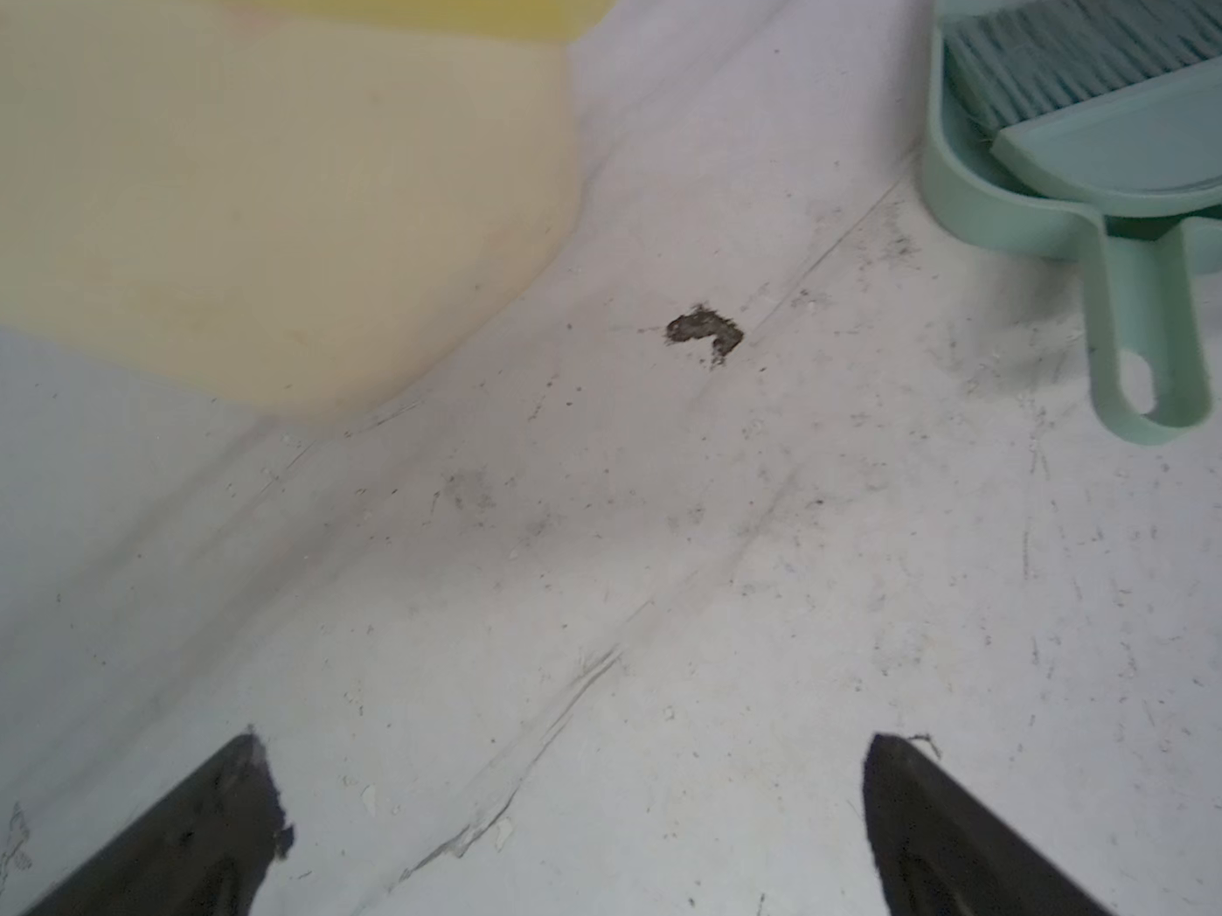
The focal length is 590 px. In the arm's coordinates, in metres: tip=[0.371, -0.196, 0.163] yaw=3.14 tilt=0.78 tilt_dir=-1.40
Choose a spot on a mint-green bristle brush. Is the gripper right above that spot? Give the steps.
Mint-green bristle brush: at (1167, 91)
Where the gripper would land: (627, 694)
Offset right in the picture: about 0.212 m
Offset up in the picture: about 0.200 m
Picture right, in the arm's axes = (cos(yaw), sin(yaw)) = (cos(3.14), sin(3.14)) = (-1.000, 0.002)
Picture up, in the arm's axes = (-sin(yaw), cos(yaw)) = (-0.002, -1.000)
Move = offset right * picture right + offset up * picture up = 0.212 * (-1.000, 0.002) + 0.200 * (-0.002, -1.000) = (-0.212, -0.200) m
Goal = tip + move = (0.371, -0.196) + (-0.212, -0.200) = (0.159, -0.396) m
Length of the move = sqrt((-0.212)^2 + (-0.200)^2) = 0.291 m
Lined up (within 0.02 m)? 0.291 >= 0.02, so no
